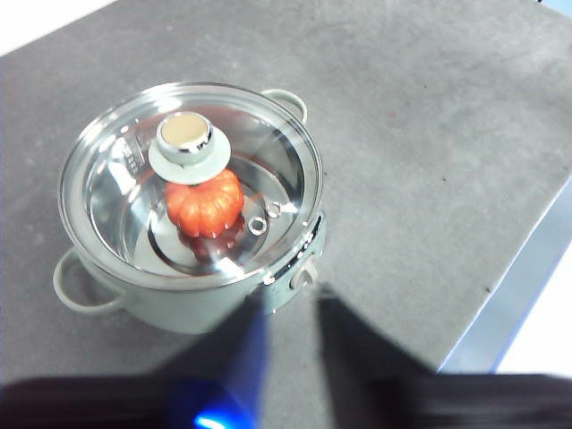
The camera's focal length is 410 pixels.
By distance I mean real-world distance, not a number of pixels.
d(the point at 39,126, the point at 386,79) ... 53cm
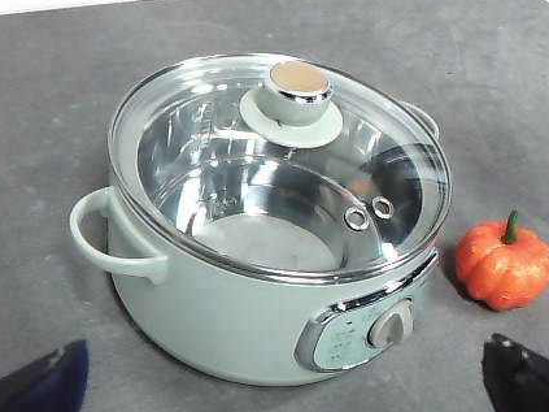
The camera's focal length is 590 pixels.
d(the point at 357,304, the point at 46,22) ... 60cm
